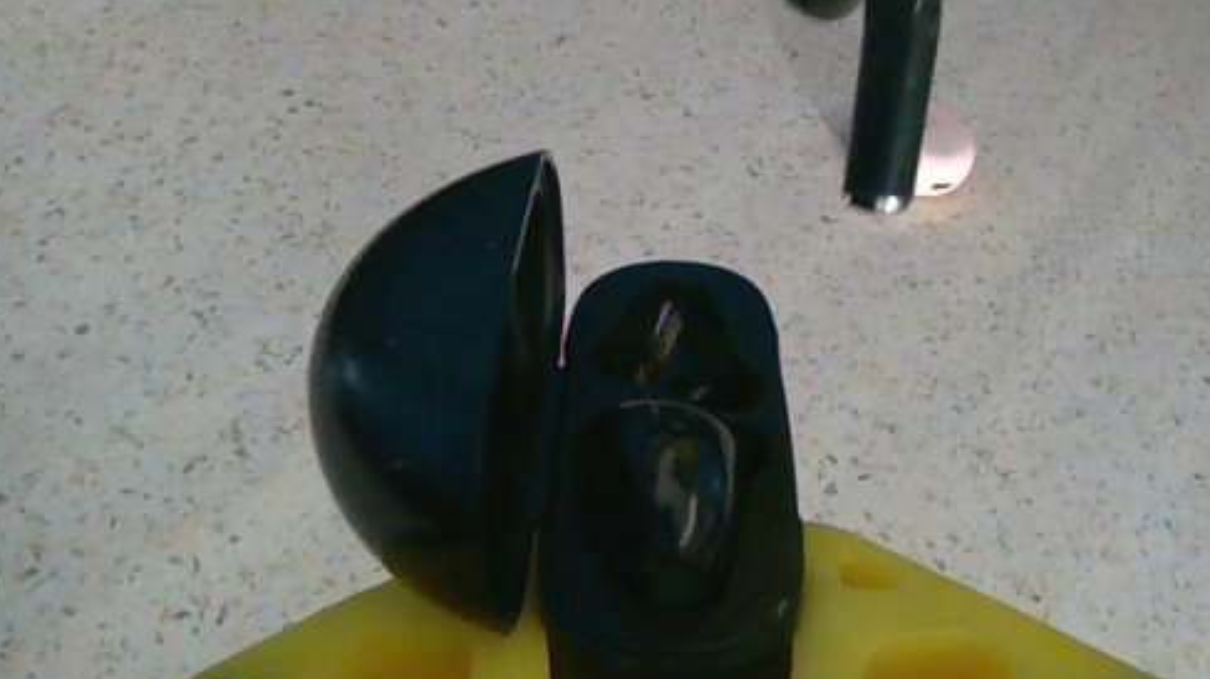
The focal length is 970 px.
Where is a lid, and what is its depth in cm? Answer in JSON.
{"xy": [437, 348], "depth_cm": 6.7}
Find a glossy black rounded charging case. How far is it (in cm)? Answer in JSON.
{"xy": [640, 457], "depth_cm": 6.8}
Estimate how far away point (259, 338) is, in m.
0.260
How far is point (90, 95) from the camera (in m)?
0.306
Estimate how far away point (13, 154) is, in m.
0.283
